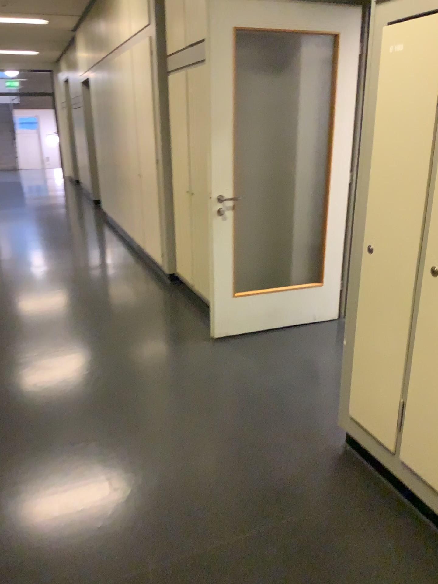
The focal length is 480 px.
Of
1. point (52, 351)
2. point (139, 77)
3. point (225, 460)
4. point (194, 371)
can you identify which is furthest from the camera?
point (139, 77)

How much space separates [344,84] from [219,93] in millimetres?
875

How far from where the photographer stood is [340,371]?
2379mm

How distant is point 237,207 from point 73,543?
2416 millimetres

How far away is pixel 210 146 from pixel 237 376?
1432 millimetres

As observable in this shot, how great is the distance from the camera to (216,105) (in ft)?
9.56

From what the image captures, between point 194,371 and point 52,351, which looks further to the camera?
point 52,351

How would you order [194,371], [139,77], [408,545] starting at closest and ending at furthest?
1. [408,545]
2. [194,371]
3. [139,77]

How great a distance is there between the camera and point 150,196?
4570 millimetres

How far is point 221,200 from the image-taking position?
310 cm

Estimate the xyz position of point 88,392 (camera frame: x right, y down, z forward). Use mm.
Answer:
(-740, 612, 2770)

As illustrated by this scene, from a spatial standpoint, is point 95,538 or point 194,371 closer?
point 95,538

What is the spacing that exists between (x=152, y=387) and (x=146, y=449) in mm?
565

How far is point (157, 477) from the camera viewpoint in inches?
82.4

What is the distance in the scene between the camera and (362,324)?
78.5 inches

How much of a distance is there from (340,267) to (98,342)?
1.83m

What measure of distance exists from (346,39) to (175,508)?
2867 millimetres

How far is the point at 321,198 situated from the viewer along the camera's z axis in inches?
134

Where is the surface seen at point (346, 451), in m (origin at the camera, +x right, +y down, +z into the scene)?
(0.60, 0.77, 2.24)

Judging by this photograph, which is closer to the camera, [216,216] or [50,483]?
[50,483]

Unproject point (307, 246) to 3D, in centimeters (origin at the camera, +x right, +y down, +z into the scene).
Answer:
(65, -28, 351)

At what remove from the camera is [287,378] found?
2896 millimetres

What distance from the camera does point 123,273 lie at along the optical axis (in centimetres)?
496
